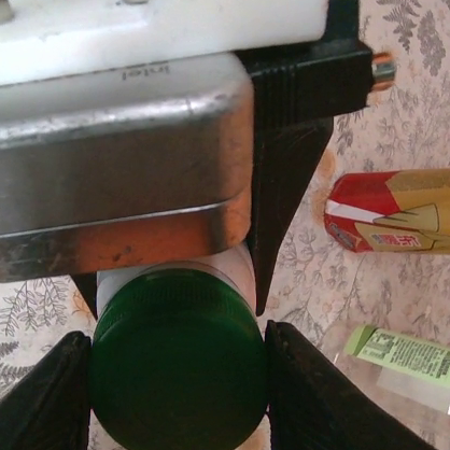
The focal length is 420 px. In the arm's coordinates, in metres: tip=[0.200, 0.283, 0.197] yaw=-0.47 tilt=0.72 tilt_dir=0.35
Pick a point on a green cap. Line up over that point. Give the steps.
Green cap: pixel (179, 370)
Going straight down, the gripper lands at: (176, 347)
Gap right in the picture: about -0.006 m
Gap up in the picture: about -0.002 m
Picture right, in the arm's axes = (cos(yaw), sin(yaw)) = (cos(-0.47), sin(-0.47)) = (0.892, -0.453)
Picture up, in the arm's axes = (-sin(yaw), cos(yaw)) = (0.453, 0.892)
Move = gap right * picture right + gap up * picture up = -0.006 * (0.892, -0.453) + (-0.002) * (0.453, 0.892) = (-0.006, 0.001) m
Target = tip + move = (0.200, 0.283) + (-0.006, 0.001) = (0.194, 0.284) m
Length of the move = sqrt((-0.006)^2 + 0.001^2) = 0.006 m
Already lined up (within 0.02 m)? 0.006 < 0.02, so yes
